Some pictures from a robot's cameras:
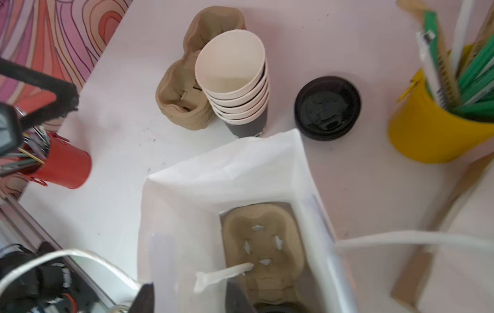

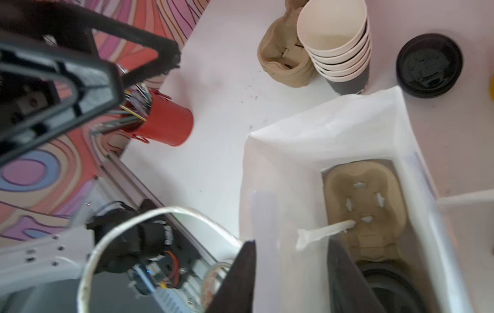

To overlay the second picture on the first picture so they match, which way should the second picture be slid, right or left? left
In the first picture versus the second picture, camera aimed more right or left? right
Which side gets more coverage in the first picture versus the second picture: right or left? right
